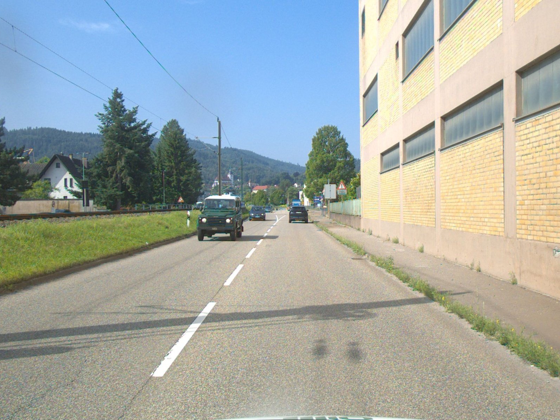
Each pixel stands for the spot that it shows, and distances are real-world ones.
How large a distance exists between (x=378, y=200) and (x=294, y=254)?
9.91m

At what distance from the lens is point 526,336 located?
6.24 meters

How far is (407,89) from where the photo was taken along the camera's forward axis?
65.6 feet

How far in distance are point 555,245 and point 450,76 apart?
6.89 meters

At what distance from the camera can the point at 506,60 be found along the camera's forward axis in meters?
10.8

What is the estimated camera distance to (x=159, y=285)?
1112cm

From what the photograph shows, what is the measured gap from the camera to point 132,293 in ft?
33.4

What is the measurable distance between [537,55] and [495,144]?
91.2 inches

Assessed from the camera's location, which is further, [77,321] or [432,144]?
[432,144]

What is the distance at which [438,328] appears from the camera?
23.9 feet

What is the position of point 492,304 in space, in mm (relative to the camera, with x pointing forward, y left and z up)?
(8424, -3205, -1356)

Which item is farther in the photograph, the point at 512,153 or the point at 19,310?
the point at 512,153

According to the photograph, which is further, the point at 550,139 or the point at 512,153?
the point at 512,153

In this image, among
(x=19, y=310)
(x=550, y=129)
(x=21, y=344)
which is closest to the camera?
(x=21, y=344)

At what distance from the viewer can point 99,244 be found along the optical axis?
17.3m

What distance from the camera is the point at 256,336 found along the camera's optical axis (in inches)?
267

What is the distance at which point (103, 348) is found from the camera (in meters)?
6.19

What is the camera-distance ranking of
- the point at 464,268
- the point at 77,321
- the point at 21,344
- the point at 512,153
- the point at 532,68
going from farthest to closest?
the point at 464,268, the point at 512,153, the point at 532,68, the point at 77,321, the point at 21,344

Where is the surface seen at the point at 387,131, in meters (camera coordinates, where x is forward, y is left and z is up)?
(24.44, -4.66, 3.26)

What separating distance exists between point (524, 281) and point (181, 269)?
7.83 m

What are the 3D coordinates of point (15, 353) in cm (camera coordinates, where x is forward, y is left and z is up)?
(602, 277, -143)

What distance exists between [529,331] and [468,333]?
0.79 m

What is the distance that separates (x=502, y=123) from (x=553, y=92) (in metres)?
1.68
